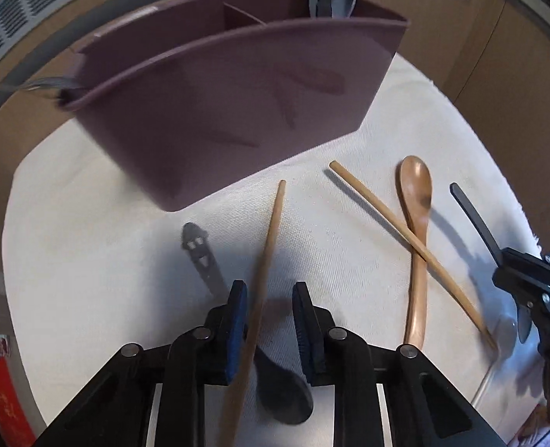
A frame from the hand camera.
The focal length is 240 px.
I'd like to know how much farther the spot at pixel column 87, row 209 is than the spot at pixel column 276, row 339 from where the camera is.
25 mm
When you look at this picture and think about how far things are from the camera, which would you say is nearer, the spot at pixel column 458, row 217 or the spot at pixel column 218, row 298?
the spot at pixel column 218, row 298
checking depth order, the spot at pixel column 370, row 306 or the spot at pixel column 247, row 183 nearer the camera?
the spot at pixel column 370, row 306
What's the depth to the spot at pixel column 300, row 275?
134 mm
